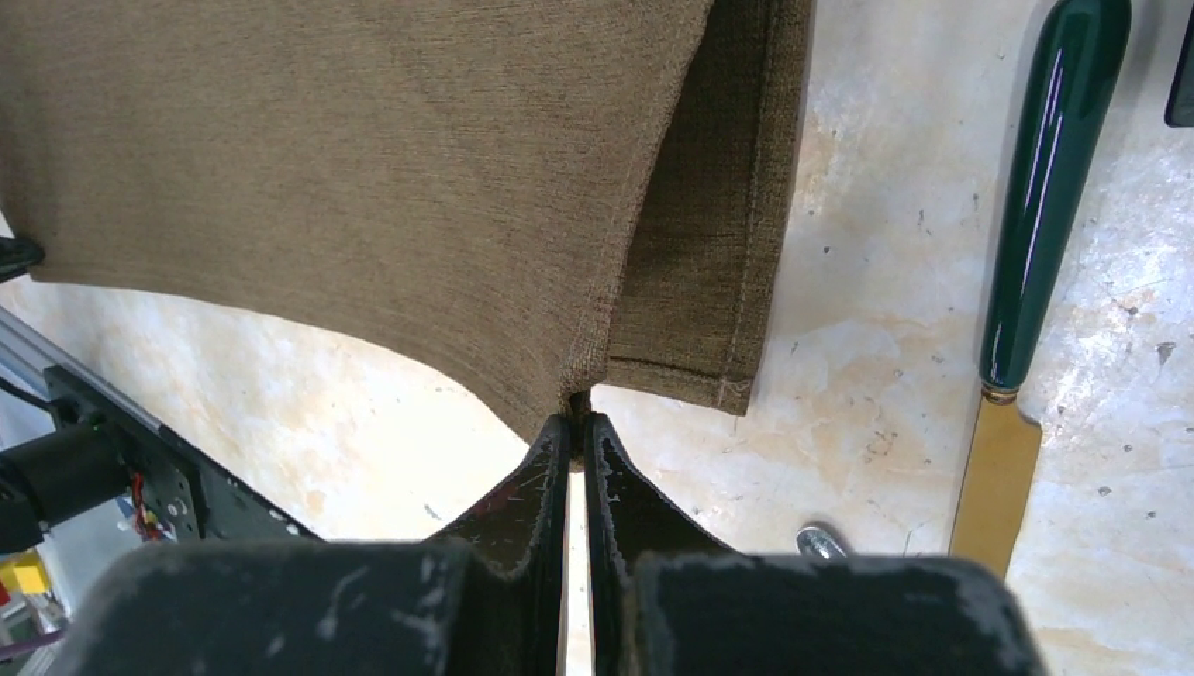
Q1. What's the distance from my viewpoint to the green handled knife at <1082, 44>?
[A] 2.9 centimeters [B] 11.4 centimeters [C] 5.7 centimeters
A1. B

